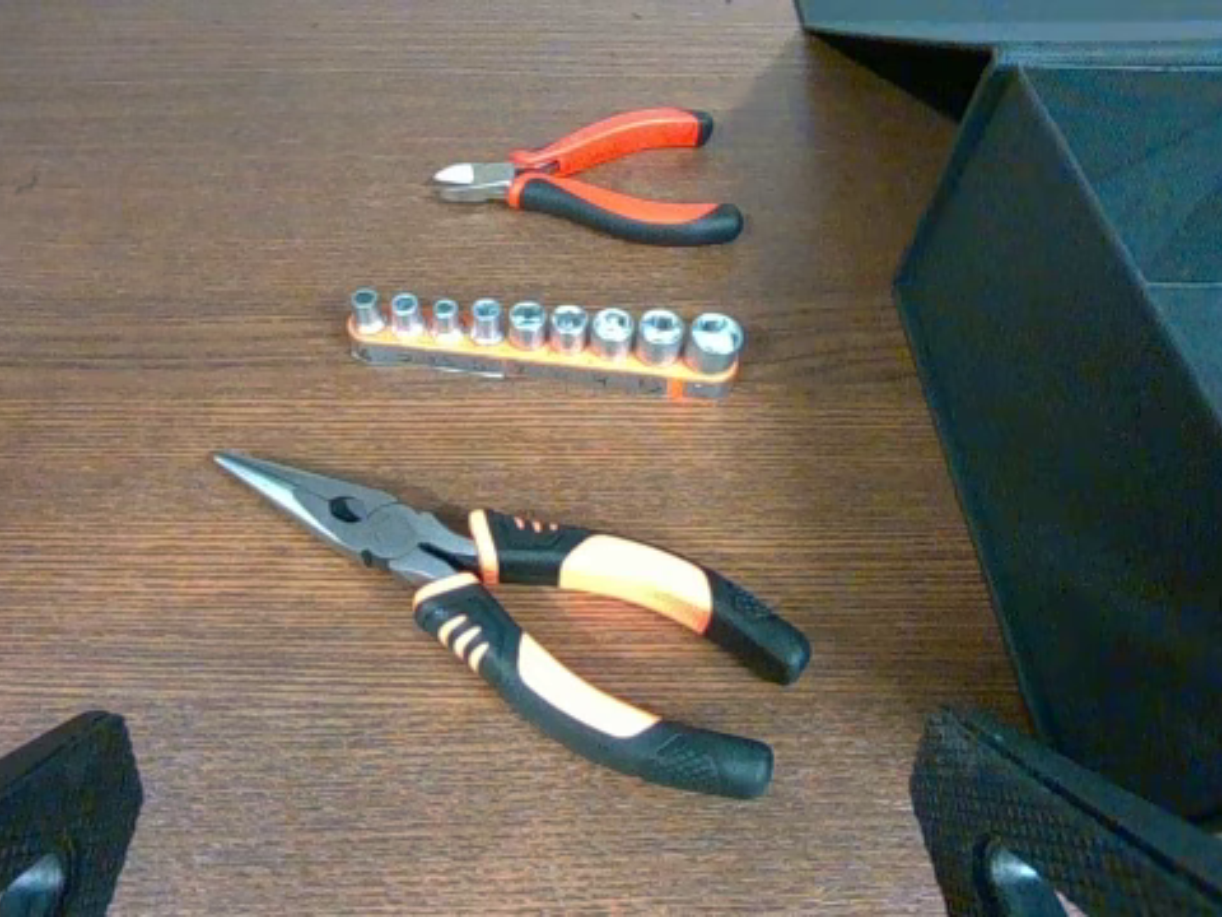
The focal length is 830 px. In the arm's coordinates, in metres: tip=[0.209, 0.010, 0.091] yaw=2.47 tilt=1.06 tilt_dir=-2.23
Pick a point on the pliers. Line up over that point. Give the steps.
Pliers: at (497, 648)
Going straight down, the gripper lands at: (531, 885)
Error right in the picture ≈ -0.009 m
Error up in the picture ≈ 0.048 m
Picture right, in the arm's axes = (cos(yaw), sin(yaw)) = (cos(2.47), sin(2.47)) = (-0.783, 0.622)
Picture up, in the arm's axes = (-sin(yaw), cos(yaw)) = (-0.622, -0.783)
Move = error right * picture right + error up * picture up = -0.009 * (-0.783, 0.622) + 0.048 * (-0.622, -0.783) = (-0.023, -0.043) m
New position = tip + move = (0.209, 0.010) + (-0.023, -0.043) = (0.186, -0.033) m
Distance to move = sqrt((-0.023)^2 + (-0.043)^2) = 0.049 m
Lined up to begin with (within 0.02 m)? 0.049 >= 0.02, so no
